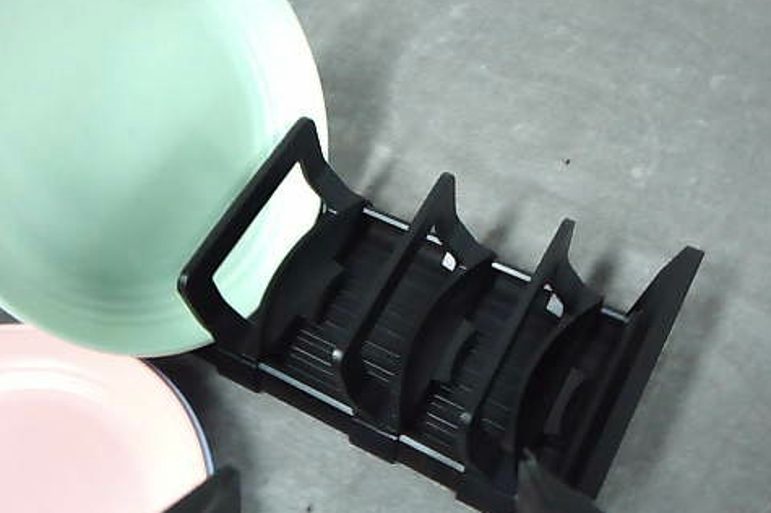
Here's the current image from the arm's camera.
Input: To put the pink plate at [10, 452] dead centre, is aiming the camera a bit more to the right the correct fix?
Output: no
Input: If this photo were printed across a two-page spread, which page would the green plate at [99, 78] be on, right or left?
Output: left
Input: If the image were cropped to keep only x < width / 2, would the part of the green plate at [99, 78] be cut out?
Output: no
